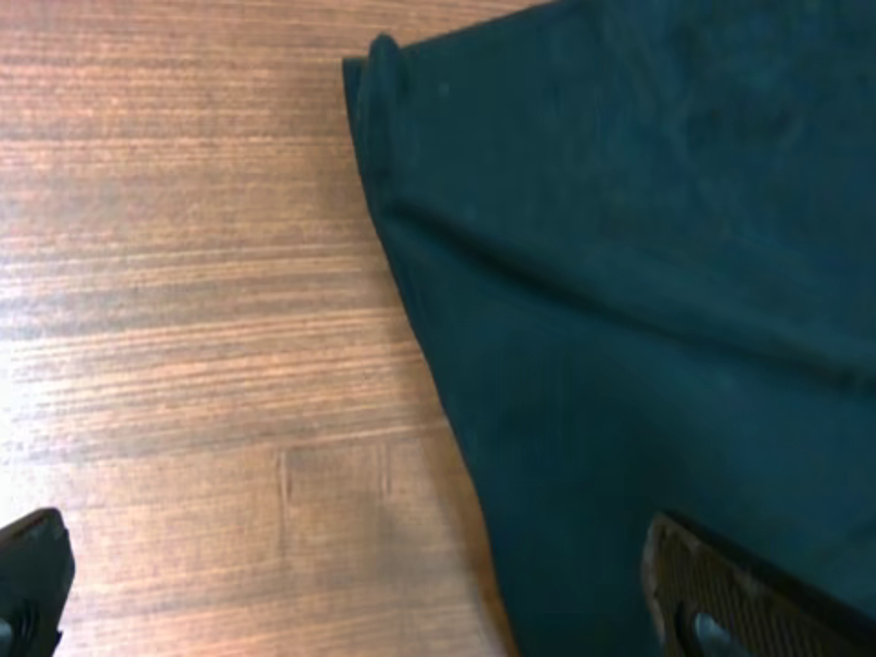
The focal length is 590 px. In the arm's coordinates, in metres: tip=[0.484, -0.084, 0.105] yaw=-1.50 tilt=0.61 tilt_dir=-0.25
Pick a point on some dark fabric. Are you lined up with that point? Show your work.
Dark fabric: pixel (650, 165)
Going straight down, the gripper lands at: (288, 464)
Gap right in the image ≈ 0.149 m
Gap up in the image ≈ 0.122 m
Image right, in the arm's axes = (cos(yaw), sin(yaw)) = (cos(-1.50), sin(-1.50)) = (0.071, -0.997)
Image up, in the arm's axes = (-sin(yaw), cos(yaw)) = (0.997, 0.071)
Move = gap right × image right + gap up × image up = 0.149 × (0.071, -0.997) + 0.122 × (0.997, 0.071) = (0.132, -0.140) m
New position = tip + move = (0.484, -0.084) + (0.132, -0.140) = (0.616, -0.224) m
Distance to move = √(0.132² + (-0.140)²) = 0.192 m
Lined up (within 0.02 m)? 0.192 ≥ 0.02, so no
